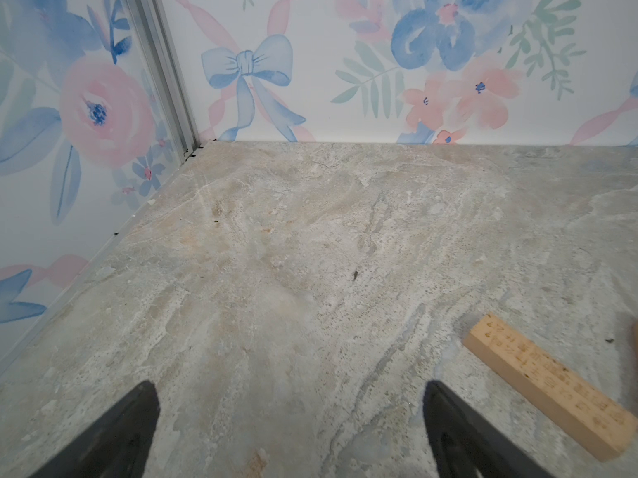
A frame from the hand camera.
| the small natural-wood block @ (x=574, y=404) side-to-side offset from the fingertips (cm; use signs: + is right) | 14.9 |
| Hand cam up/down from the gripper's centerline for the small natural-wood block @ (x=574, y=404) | down |
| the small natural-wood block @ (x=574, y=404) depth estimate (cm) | 14.5 |
